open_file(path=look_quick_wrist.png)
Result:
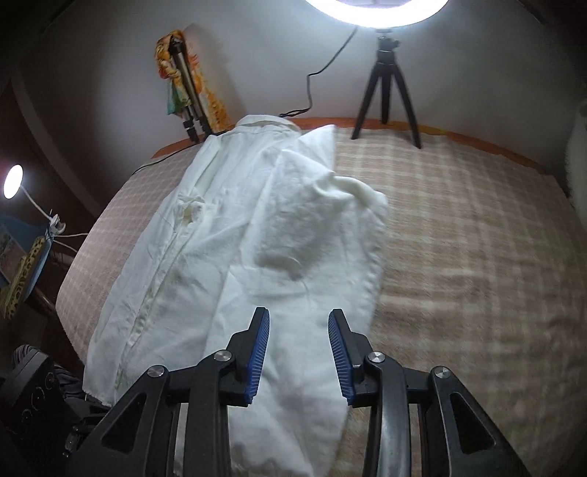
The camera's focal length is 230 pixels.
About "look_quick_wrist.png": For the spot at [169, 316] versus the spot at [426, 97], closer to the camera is the spot at [169, 316].
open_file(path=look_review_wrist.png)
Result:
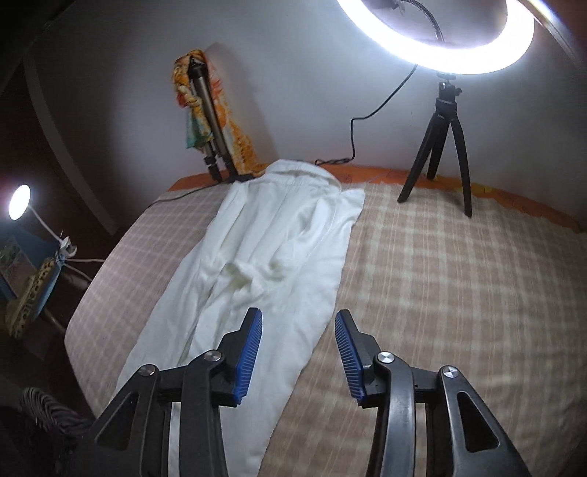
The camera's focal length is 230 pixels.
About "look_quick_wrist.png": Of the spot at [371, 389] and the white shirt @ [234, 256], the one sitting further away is the white shirt @ [234, 256].
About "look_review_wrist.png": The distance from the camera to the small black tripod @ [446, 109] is 20.0 cm.
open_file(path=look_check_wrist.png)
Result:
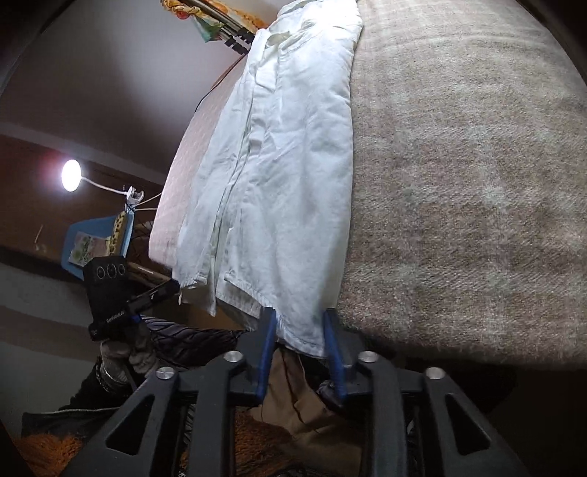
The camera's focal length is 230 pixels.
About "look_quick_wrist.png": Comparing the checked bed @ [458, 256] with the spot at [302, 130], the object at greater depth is the spot at [302, 130].
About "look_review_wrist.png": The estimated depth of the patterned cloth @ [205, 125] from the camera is 39.3 cm.
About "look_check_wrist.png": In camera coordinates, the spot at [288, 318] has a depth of 12.7 cm.
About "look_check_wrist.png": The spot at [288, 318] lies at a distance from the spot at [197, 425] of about 8.7 cm.
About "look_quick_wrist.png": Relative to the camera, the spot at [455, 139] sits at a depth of 34.0 cm.
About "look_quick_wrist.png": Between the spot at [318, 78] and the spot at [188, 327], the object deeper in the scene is the spot at [318, 78].
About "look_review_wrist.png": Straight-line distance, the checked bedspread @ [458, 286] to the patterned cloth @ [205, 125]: 52.2 cm.
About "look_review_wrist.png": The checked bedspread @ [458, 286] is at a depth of 22.2 cm.
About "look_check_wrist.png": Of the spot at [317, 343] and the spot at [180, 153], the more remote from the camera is the spot at [180, 153].
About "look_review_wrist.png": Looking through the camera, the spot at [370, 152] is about 38.8 cm away.
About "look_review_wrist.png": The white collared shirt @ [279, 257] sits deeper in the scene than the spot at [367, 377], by 24.2 cm.
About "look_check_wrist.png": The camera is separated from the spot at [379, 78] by 12.3 cm.
